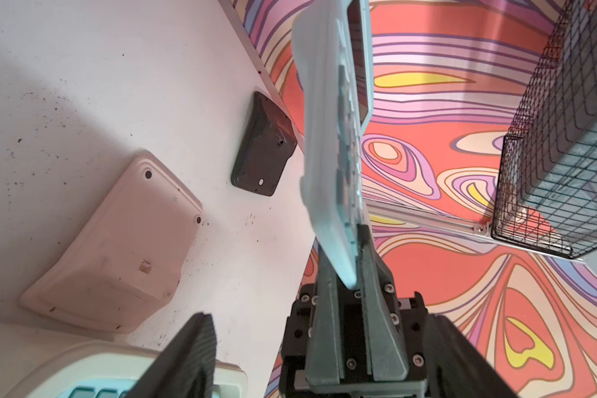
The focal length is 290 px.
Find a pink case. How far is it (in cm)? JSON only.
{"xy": [111, 281], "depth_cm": 25.8}
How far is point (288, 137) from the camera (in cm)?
50.5
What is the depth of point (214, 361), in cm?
7.7
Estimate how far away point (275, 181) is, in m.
0.521
